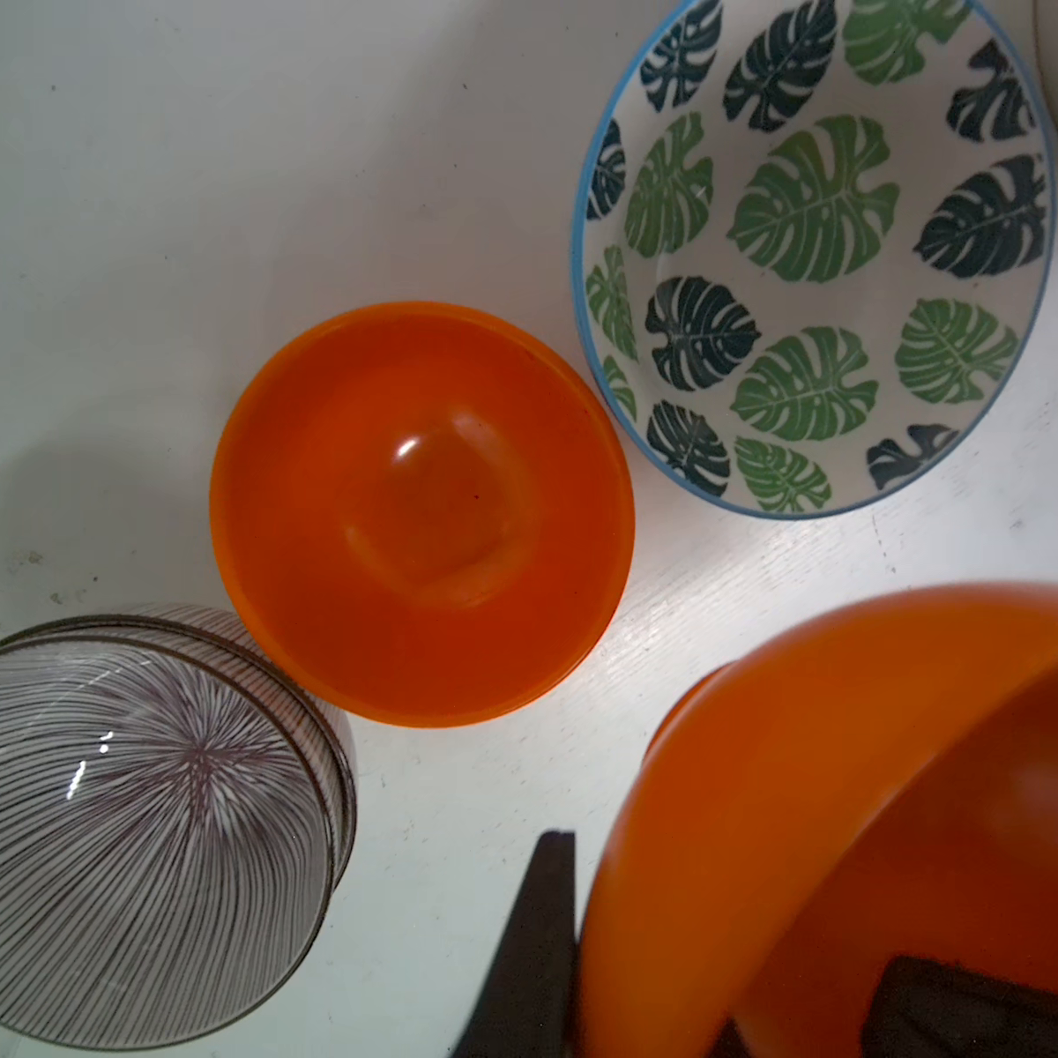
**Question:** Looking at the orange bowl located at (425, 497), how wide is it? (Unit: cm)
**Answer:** 10.7 cm

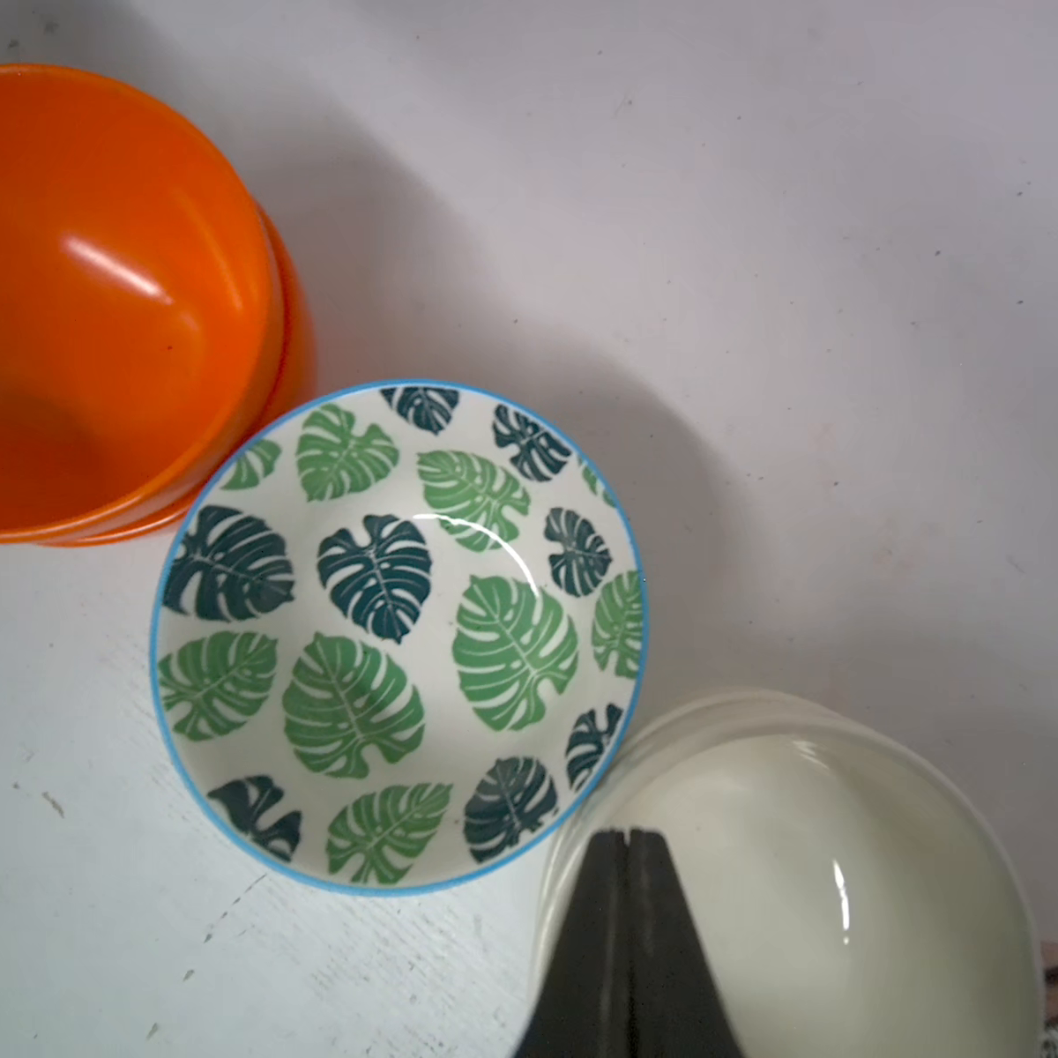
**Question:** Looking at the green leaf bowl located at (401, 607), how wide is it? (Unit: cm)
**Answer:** 12.3 cm

